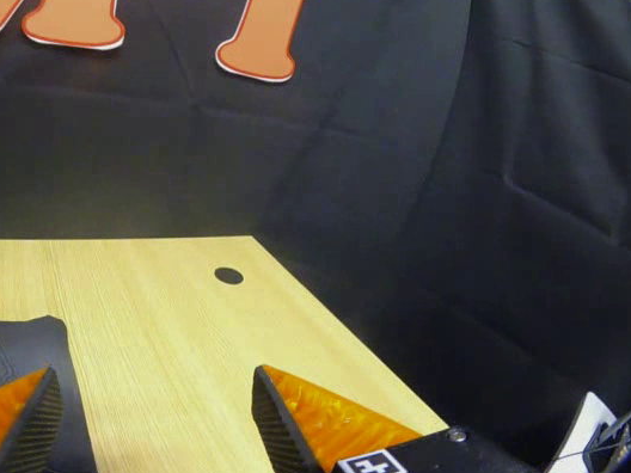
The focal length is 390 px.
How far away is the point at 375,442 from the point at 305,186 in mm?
734

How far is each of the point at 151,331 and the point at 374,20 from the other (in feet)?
2.442

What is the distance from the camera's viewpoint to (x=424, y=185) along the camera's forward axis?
3.466 ft

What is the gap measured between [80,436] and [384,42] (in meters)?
0.871

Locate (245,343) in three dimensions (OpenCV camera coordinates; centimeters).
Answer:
(-9.2, 17.6, 53.3)

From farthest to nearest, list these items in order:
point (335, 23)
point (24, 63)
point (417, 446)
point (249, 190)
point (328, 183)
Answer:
1. point (328, 183)
2. point (249, 190)
3. point (335, 23)
4. point (24, 63)
5. point (417, 446)

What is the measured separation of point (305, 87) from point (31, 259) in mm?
585

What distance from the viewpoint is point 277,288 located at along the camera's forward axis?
2.318ft

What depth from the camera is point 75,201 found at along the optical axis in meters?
0.529

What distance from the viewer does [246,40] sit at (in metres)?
0.530

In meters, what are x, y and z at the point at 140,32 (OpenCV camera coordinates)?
(-0.216, -0.327, 0.425)

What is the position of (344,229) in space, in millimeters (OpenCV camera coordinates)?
(75, -17, 963)

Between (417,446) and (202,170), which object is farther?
(202,170)

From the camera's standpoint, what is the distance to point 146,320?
484 mm

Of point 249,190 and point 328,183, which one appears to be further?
point 328,183

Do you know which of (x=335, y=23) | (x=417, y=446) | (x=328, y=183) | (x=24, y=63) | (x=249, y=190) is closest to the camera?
(x=417, y=446)

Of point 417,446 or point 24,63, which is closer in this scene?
point 417,446

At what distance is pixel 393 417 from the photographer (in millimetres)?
508

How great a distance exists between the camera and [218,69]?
535 mm

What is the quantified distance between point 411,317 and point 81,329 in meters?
0.925

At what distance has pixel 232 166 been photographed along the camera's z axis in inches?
26.48

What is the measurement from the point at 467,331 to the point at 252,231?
2.399 feet

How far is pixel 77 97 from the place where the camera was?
427 mm
